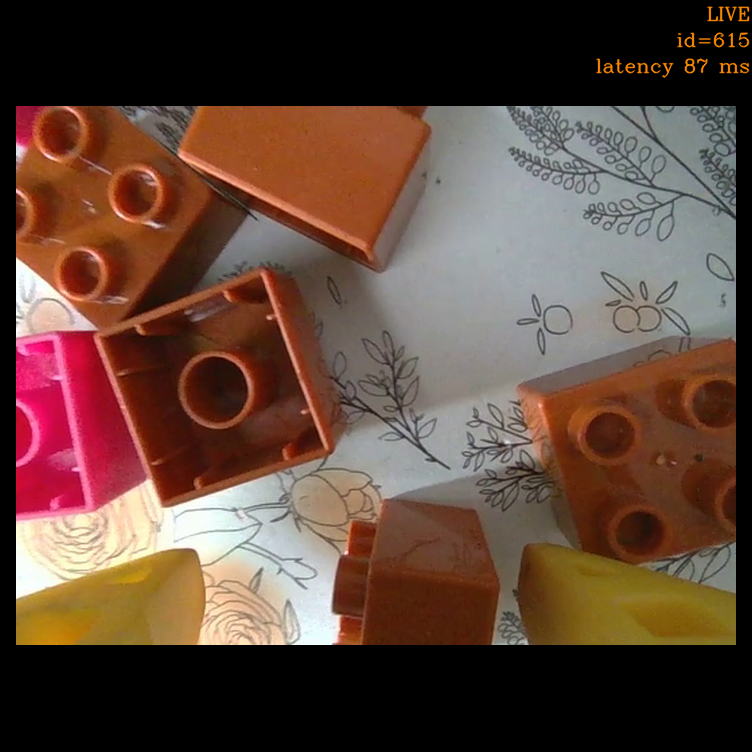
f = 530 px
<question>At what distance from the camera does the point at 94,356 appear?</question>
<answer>approximately 9.2 cm</answer>
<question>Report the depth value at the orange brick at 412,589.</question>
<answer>approximately 7.7 cm</answer>
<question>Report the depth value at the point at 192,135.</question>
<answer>approximately 7.3 cm</answer>
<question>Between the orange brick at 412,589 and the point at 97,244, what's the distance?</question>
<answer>approximately 7.5 cm</answer>
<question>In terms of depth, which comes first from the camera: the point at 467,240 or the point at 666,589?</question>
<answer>the point at 666,589</answer>
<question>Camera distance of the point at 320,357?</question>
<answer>approximately 10.2 cm</answer>
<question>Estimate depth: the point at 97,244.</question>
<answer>approximately 8.6 cm</answer>
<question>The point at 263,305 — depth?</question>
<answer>approximately 9.6 cm</answer>
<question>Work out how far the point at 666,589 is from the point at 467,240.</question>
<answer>approximately 6.7 cm</answer>
